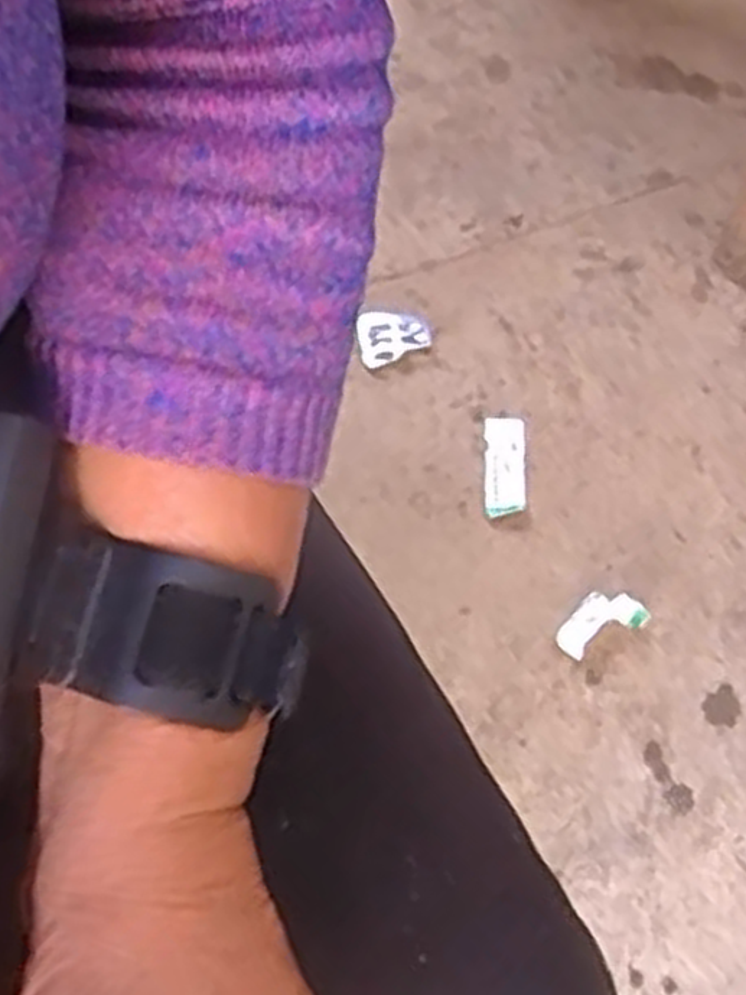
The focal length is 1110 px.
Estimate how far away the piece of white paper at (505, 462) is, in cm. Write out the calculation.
Opposite edges: (504, 417), (504, 518)
Real size ≈ 7.8 cm
Size in pixels = 518 − 417 = 101 px
Depth = focal length × real size / size in pixels = 1110 × 7.8 / 101 = 85.7 cm
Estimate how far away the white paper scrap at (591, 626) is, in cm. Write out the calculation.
Opposite edges: (557, 647), (640, 602)
Real size ≈ 6.7 cm
Size in pixels = √((640 − 557)² + (647 − 602)²) = 94 px
Depth = focal length × real size / size in pixels = 1110 × 6.7 / 94 = 79.1 cm
